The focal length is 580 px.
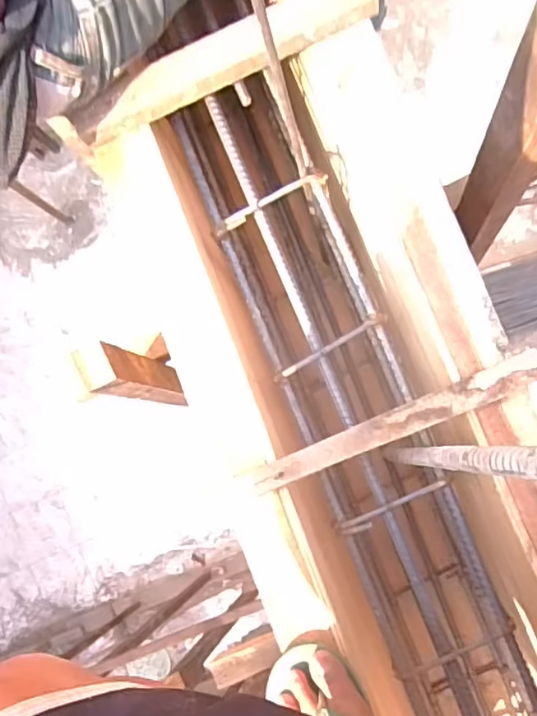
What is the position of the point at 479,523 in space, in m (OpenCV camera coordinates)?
(0.299, 0.234, 0.799)

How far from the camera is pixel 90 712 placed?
0.314m

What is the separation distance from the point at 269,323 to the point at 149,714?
576 mm

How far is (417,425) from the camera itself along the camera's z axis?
22.60 inches

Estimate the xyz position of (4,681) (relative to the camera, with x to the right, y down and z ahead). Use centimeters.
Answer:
(-14.5, 17.8, 31.7)

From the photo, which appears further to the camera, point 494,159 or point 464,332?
point 494,159

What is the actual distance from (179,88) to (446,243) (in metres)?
0.325

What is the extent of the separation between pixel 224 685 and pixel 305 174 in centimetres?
84.8

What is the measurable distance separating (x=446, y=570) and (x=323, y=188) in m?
0.636

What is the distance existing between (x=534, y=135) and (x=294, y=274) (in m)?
0.466

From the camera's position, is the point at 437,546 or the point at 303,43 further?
the point at 437,546

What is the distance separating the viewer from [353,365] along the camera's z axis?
99.6 cm

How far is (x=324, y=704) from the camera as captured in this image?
551 millimetres

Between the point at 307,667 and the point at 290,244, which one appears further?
the point at 290,244

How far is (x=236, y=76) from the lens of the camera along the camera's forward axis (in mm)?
658

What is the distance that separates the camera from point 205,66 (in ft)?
2.119

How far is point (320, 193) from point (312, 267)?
320 millimetres

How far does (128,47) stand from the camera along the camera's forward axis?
0.579m

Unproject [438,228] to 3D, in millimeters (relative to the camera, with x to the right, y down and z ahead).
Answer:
(177, -133, 611)

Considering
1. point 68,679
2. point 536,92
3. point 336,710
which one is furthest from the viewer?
point 536,92

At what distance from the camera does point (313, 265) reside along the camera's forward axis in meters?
1.014

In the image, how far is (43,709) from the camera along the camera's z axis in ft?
1.011

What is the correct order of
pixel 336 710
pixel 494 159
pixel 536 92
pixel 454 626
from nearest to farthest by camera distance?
pixel 336 710, pixel 536 92, pixel 494 159, pixel 454 626
